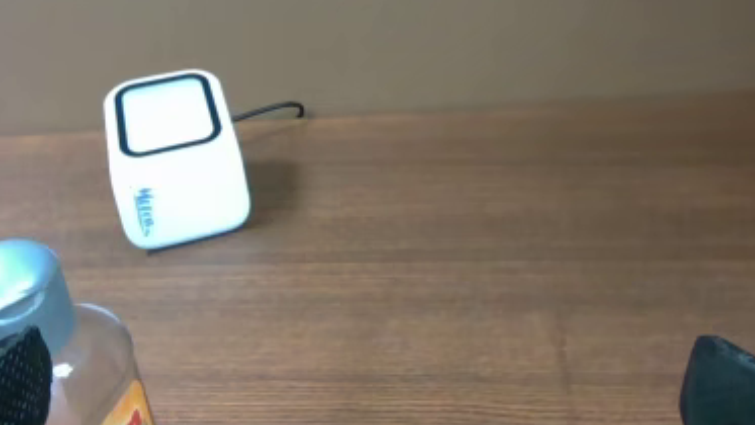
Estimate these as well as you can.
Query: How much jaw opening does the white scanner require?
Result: ~8.7 centimeters
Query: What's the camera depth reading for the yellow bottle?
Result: ~16.7 centimeters
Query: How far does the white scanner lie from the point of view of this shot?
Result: ~44.9 centimeters
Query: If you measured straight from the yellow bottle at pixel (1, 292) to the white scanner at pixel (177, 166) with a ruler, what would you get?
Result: ~28.5 centimeters
